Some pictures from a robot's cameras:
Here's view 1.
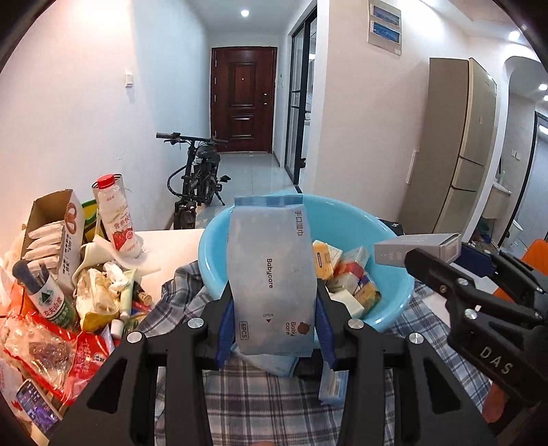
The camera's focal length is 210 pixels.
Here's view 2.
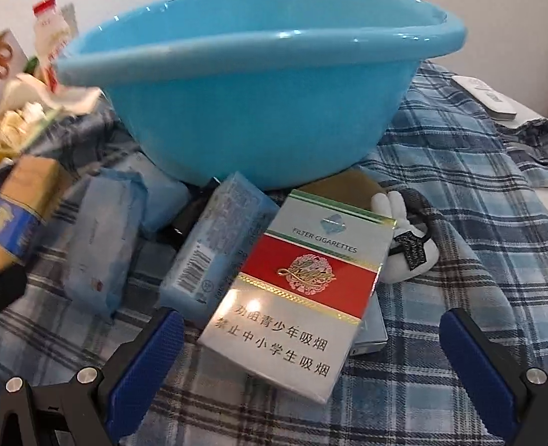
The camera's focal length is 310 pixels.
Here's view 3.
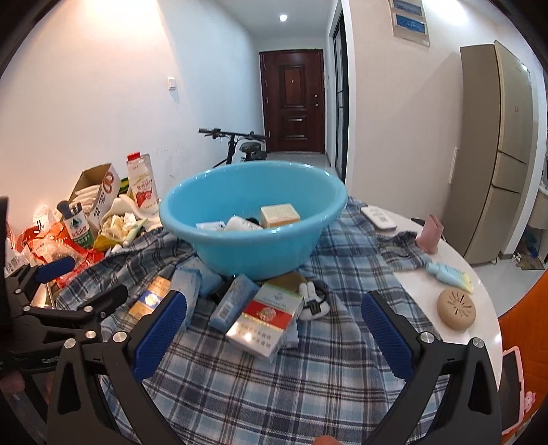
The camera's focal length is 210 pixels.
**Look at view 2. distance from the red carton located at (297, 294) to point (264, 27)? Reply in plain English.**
I get 31.3 cm.

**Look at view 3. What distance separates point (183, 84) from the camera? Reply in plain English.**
That's 118.9 cm.

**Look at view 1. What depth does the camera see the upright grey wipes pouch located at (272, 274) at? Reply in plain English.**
About 10.2 cm from the camera.

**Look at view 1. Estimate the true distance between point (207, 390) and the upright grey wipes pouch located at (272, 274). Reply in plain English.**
I get 23.1 cm.

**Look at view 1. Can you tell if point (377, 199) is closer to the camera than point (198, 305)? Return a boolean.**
false

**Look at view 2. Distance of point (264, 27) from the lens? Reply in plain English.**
Point (264, 27) sits about 30.3 cm away.

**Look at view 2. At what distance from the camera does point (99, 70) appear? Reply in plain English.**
It's roughly 10.0 cm from the lens.

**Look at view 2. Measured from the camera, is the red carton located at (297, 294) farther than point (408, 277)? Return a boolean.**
false

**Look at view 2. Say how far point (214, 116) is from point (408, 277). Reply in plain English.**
Somewhere around 12.9 cm.

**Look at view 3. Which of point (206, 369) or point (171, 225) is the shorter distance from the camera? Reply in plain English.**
Should be point (206, 369).

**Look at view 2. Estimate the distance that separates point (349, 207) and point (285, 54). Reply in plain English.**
approx 7.7 cm

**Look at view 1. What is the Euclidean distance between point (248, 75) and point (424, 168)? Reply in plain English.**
Roughly 329.1 cm.

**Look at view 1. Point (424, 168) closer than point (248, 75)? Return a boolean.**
true

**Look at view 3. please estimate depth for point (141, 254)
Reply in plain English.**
Point (141, 254) sits about 32.2 cm away.

